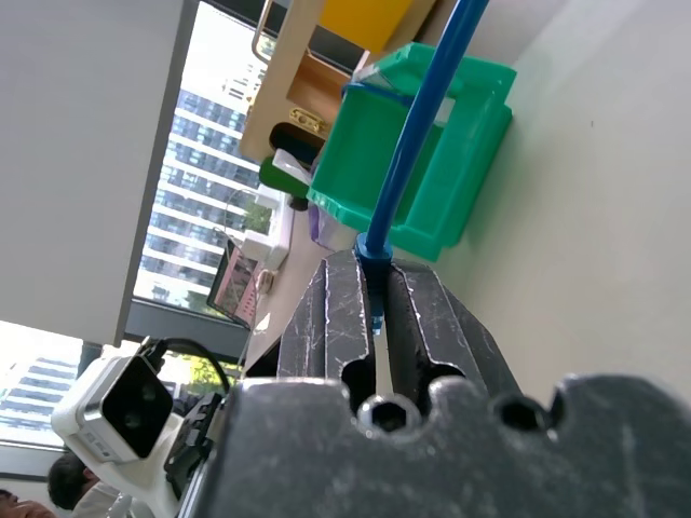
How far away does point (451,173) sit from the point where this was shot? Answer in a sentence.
The distance from the camera to point (451,173) is 9.8 inches.
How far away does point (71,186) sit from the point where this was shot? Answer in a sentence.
The distance from the camera to point (71,186) is 33.6 inches.
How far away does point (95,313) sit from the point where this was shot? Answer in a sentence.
The distance from the camera to point (95,313) is 39.6 inches.
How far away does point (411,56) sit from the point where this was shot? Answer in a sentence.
The distance from the camera to point (411,56) is 9.4 inches.
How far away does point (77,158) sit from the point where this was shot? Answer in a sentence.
The distance from the camera to point (77,158) is 32.6 inches.
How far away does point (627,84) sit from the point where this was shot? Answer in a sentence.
The distance from the camera to point (627,84) is 7.5 inches.
